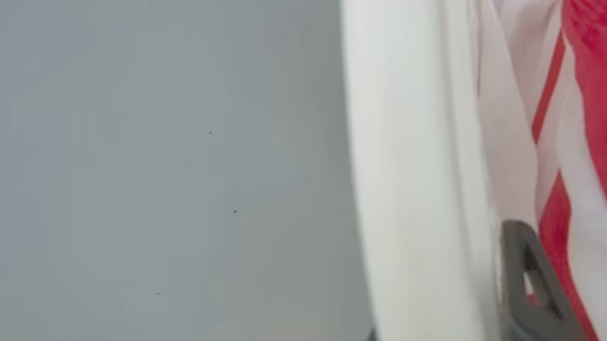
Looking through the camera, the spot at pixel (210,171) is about 224 mm away.
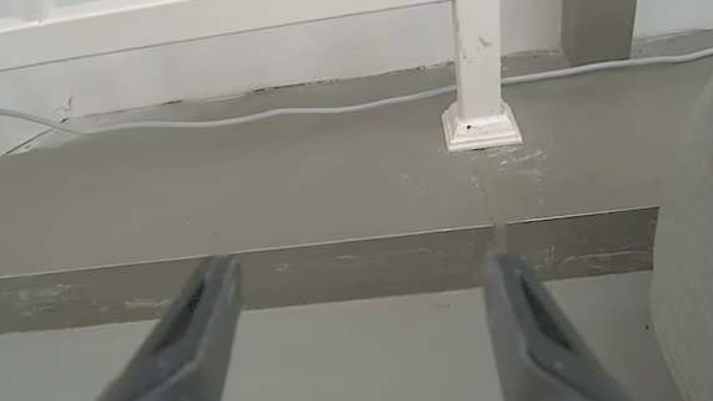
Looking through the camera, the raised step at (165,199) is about 622 mm away.
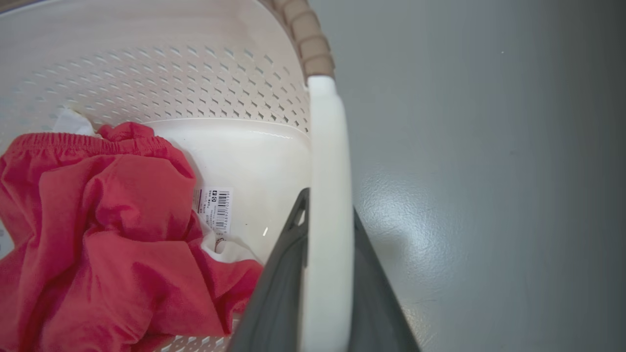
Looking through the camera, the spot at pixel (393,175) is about 197 mm away.
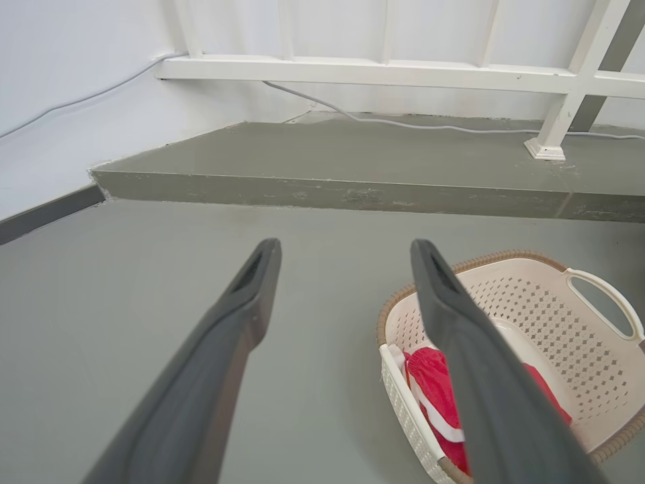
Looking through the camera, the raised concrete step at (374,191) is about 674 mm away.
